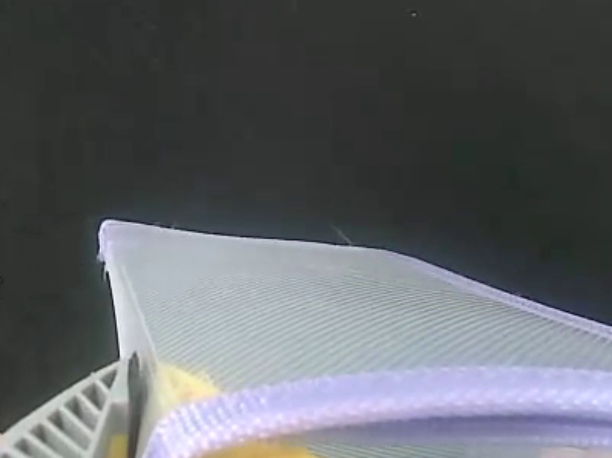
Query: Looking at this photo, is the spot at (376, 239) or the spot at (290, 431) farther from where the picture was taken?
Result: The spot at (376, 239)
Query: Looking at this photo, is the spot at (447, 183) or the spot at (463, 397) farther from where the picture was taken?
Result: The spot at (447, 183)
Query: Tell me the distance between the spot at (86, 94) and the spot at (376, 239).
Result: 0.13 meters
